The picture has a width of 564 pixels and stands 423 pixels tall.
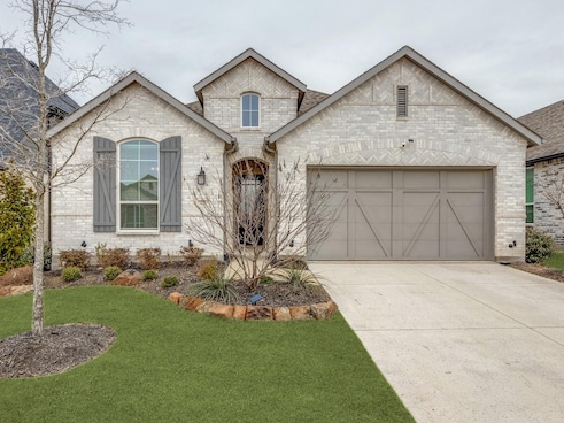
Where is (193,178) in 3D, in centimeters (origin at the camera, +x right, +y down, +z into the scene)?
(-243, -89, 938)

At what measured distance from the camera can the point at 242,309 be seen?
209 inches

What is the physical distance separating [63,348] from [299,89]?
32.9 feet

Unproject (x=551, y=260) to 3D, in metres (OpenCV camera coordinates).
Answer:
(7.94, 1.46, 10.85)

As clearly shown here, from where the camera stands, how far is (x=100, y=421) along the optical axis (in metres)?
2.74

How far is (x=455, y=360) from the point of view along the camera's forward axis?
13.5ft

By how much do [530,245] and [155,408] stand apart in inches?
430

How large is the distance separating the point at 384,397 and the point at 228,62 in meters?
10.4

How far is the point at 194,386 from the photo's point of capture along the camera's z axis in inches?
131

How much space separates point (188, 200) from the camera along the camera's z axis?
9.32m

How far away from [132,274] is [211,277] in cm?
191

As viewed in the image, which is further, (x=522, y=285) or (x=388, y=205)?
(x=388, y=205)

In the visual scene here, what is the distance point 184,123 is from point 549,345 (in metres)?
8.72

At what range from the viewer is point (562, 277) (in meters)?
8.25

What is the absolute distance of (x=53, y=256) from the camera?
8.87 m

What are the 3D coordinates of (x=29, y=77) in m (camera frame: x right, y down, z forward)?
(-3.34, -1.77, 4.44)

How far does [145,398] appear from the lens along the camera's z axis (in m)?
3.09

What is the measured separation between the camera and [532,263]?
1019 centimetres

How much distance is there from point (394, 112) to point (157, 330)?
8555 mm

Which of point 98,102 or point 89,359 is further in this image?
point 98,102

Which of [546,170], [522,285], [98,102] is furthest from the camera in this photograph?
[546,170]

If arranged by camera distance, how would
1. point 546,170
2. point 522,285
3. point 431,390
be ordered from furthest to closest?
1. point 546,170
2. point 522,285
3. point 431,390

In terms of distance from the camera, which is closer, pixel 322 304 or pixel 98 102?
pixel 322 304
